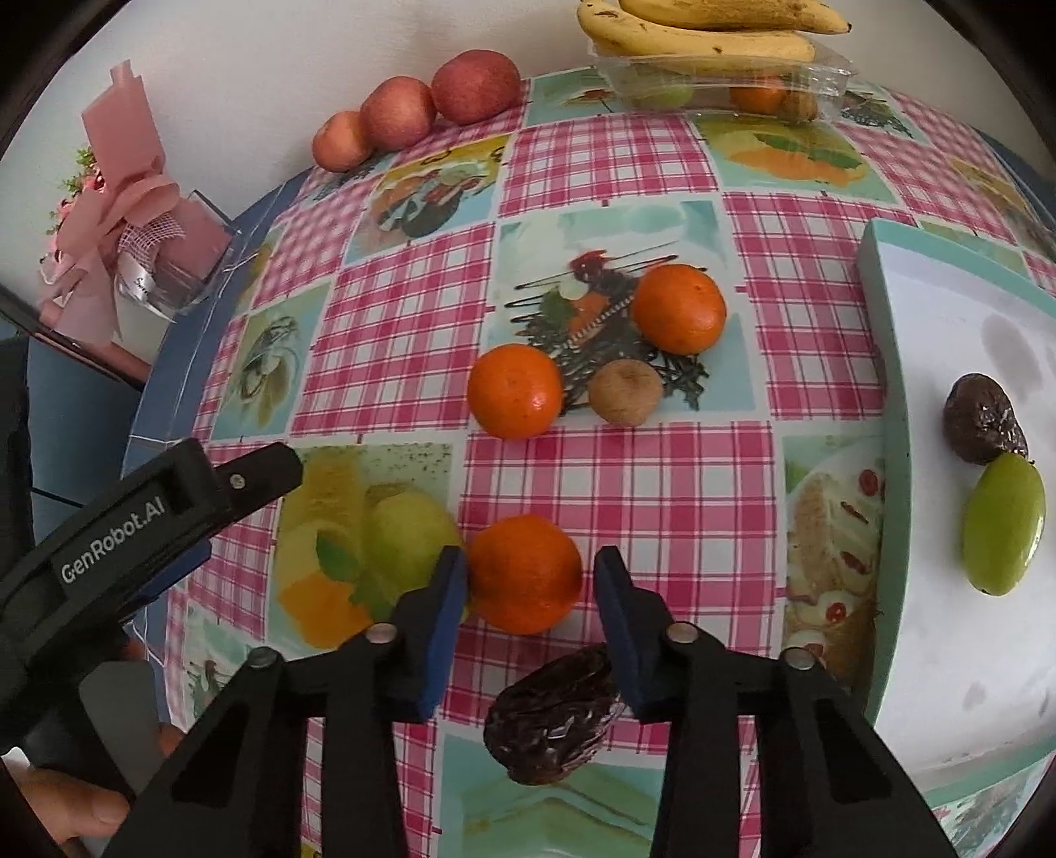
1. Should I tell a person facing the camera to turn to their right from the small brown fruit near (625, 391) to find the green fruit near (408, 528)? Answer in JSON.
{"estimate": "yes"}
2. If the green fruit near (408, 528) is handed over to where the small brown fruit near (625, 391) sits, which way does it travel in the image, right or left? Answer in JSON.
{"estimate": "right"}
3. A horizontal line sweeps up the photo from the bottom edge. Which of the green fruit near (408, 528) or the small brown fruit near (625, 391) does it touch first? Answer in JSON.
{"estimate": "the green fruit"}
